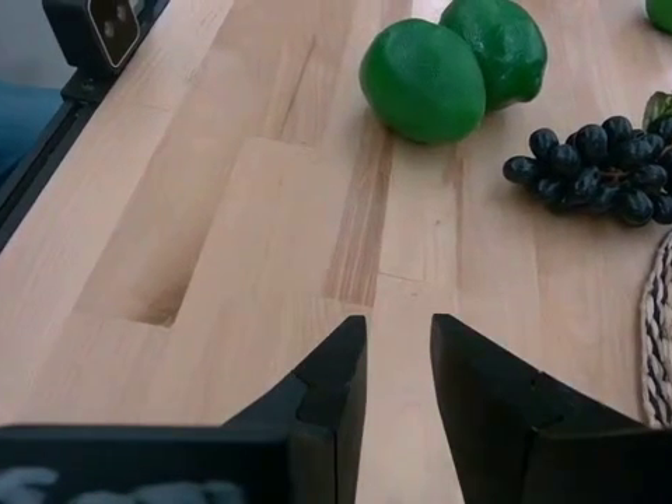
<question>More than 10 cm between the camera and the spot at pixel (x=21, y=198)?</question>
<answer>yes</answer>
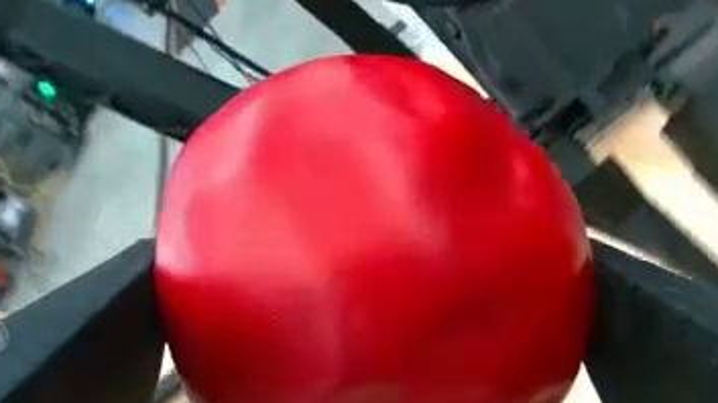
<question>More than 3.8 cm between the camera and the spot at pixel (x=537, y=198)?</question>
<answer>yes</answer>
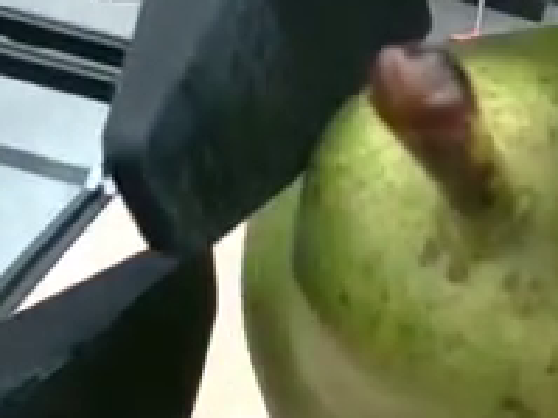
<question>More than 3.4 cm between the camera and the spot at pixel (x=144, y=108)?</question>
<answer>yes</answer>
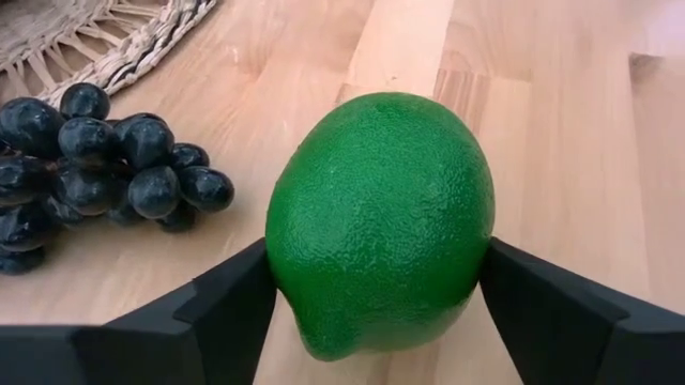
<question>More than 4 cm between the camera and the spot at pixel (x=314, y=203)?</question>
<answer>yes</answer>
